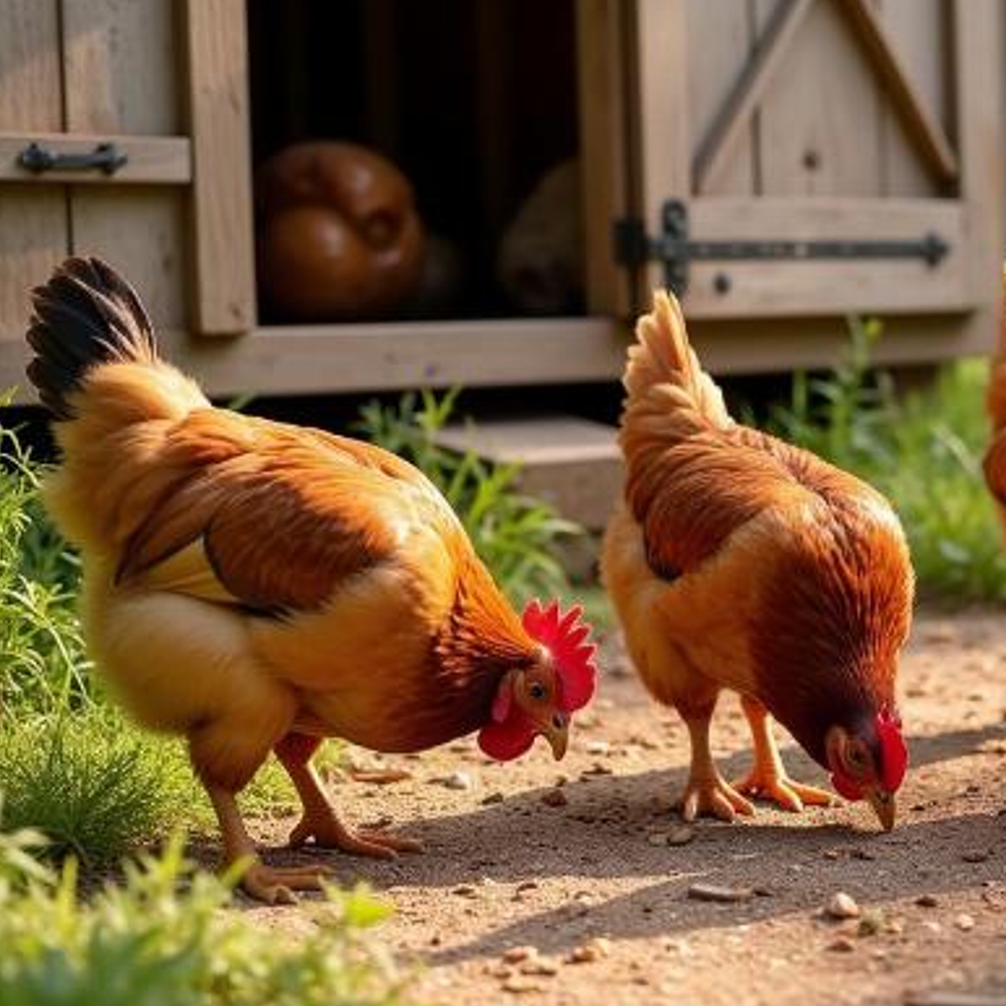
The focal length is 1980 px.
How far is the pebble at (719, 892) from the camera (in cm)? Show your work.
Opposite edges: (687, 890), (751, 897)
Physical span ≈ 11.8 cm
Span in pixels = √((751 - 687)² + (897 - 890)²) = 64 px
Depth = focal length · physical span / span in pixels = 1980 · 11.8 / 64 = 365.1 cm
